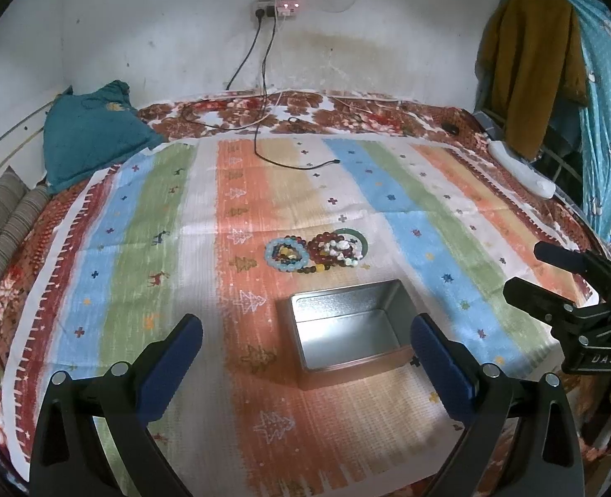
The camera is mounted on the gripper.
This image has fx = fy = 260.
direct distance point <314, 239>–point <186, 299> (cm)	23
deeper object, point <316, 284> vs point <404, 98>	point <404, 98>
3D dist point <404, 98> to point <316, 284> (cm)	115
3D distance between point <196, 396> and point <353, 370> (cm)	17
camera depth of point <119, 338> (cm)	26
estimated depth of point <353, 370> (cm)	24
